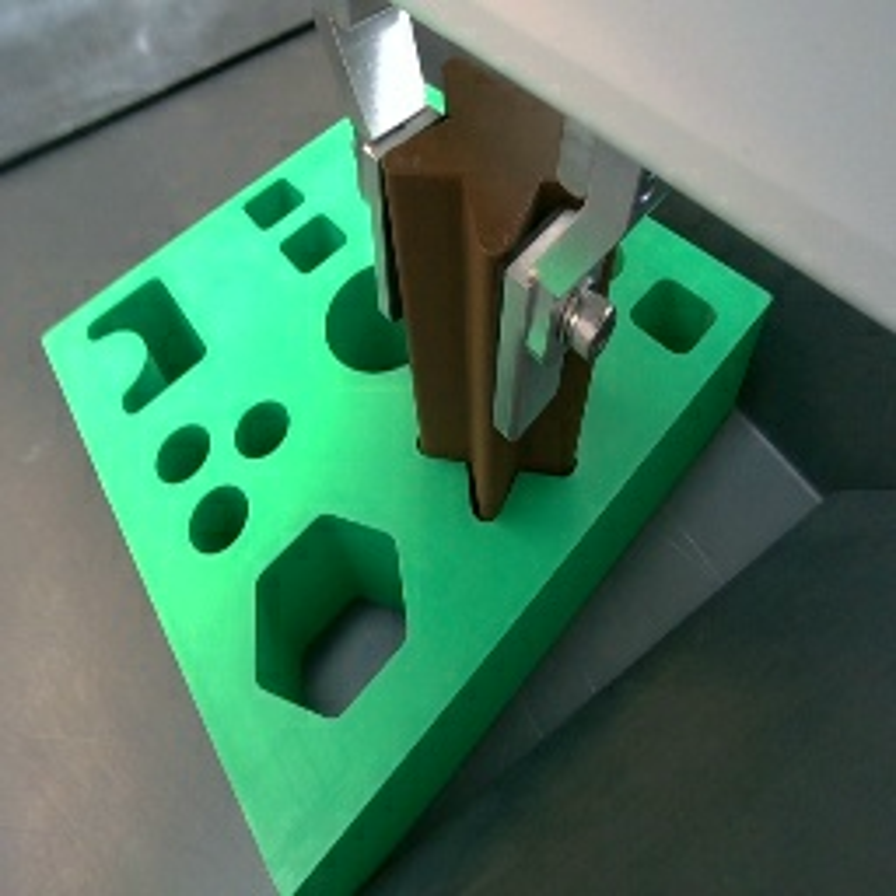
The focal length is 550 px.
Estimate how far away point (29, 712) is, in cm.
22.5
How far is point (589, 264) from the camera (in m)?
0.109
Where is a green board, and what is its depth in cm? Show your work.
Pixel: (239, 400)
Opposite edges: (120, 282), (561, 621)
Apparent span = sqrt((561 - 120)^2 + (621 - 282)^2) = 556 px
Real span ≈ 22.9 cm
Distance from the camera = focal length * real span / apparent span = 550 * 22.9 / 556 = 22.7 cm
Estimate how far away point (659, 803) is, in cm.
14.5
